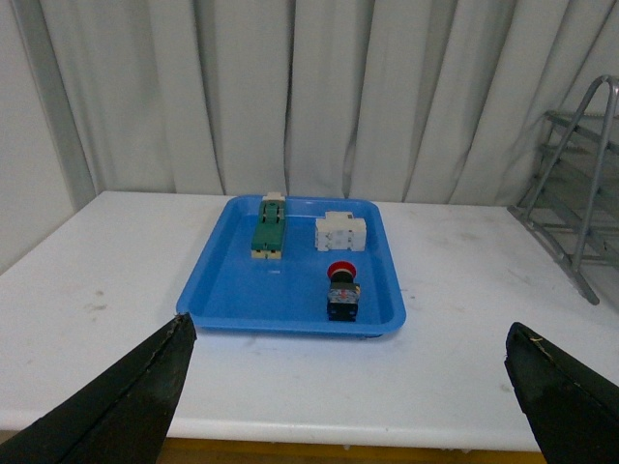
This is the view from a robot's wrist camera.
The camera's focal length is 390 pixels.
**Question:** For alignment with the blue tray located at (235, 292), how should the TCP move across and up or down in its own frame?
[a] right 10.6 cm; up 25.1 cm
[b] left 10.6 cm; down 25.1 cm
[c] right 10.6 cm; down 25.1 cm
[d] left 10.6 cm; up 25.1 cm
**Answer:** b

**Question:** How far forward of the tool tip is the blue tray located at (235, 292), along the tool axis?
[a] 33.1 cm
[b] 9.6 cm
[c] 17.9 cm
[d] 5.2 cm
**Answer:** a

